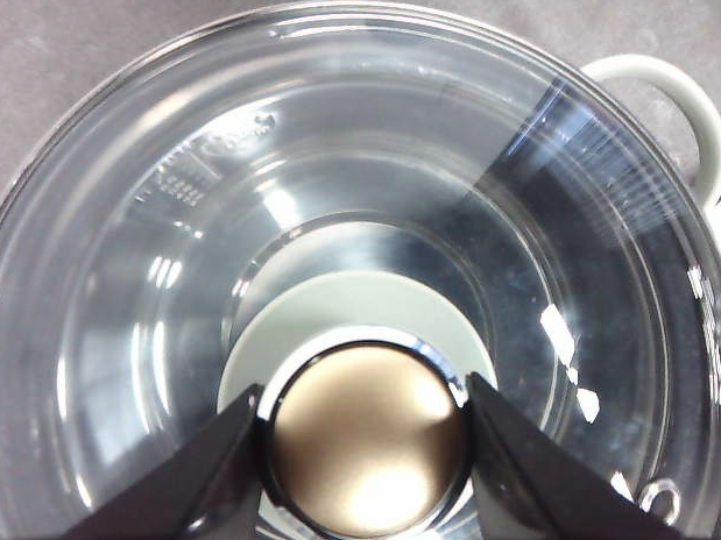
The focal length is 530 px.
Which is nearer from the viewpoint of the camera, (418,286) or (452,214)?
(418,286)

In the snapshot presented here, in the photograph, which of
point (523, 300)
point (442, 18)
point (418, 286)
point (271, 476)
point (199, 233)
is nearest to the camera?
point (271, 476)

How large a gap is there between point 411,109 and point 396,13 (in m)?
0.042

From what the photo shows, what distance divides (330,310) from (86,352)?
0.389ft

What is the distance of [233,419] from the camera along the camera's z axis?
102mm

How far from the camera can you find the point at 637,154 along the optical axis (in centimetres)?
17.4

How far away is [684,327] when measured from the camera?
179mm

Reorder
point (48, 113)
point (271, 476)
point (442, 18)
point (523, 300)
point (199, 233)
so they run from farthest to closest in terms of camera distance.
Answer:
point (48, 113) > point (523, 300) > point (199, 233) > point (442, 18) > point (271, 476)

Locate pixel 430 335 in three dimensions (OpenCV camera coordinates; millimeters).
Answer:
(17, 16, 130)

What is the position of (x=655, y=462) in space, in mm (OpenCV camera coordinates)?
(101, 66, 181)

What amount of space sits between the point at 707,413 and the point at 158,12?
332 millimetres

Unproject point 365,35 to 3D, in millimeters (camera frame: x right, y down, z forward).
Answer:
(2, -76, 171)

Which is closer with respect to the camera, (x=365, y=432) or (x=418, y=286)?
(x=365, y=432)

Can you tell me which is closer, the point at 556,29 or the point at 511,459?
the point at 511,459

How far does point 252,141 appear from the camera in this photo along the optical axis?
20.5 cm

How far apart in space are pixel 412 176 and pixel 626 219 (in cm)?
10.1

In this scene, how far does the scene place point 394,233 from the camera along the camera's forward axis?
0.273 m

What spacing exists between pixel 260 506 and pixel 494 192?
181 millimetres

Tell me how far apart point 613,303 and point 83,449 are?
0.664 feet

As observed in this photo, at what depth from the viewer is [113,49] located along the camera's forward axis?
30.8cm

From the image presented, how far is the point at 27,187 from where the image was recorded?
0.528 feet

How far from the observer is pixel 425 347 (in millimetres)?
112

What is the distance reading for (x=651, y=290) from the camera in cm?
18.6
